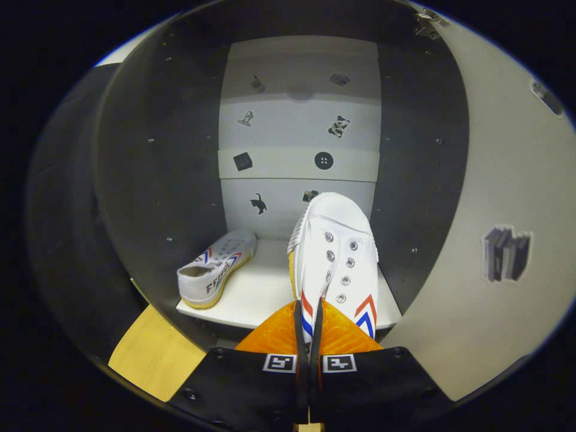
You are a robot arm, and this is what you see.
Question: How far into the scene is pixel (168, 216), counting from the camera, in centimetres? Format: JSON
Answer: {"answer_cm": 29.6}

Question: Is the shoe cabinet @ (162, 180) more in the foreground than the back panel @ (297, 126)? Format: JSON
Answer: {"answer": true}

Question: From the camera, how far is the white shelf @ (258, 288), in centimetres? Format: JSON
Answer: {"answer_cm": 33.6}

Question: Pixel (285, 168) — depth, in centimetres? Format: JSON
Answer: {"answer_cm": 43.5}

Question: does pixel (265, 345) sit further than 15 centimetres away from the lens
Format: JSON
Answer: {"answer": false}

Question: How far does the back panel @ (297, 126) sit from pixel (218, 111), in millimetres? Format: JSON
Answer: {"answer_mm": 198}

